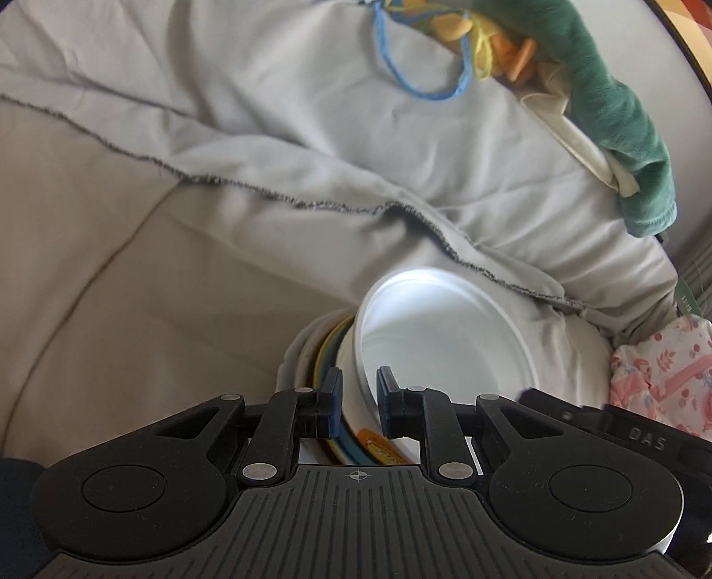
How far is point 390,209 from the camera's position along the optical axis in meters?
0.505

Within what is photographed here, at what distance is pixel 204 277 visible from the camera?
0.306 metres

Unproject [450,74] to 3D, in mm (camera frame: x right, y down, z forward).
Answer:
(139, -329, 404)

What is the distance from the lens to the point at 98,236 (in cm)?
27.6

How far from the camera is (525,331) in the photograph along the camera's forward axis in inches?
18.93

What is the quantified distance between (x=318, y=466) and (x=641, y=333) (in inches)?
36.61

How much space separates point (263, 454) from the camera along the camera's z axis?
66 millimetres

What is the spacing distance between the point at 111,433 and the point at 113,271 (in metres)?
0.165

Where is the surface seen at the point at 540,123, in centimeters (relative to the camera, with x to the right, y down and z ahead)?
(30.0, -27.9, 43.0)

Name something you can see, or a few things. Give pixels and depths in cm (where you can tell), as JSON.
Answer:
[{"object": "white bowl", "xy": [445, 339]}, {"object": "green cloth", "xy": [623, 125]}, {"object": "grey blanket", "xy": [312, 134], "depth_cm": 47.2}]

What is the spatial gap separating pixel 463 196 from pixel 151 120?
1.774 ft

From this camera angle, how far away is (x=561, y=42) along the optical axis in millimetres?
313

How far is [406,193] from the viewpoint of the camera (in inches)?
20.98

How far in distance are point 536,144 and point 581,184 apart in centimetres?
12.8

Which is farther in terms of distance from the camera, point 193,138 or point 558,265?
point 558,265

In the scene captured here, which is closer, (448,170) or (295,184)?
(295,184)

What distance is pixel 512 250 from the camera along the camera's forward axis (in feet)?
1.975

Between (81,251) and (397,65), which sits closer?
(81,251)
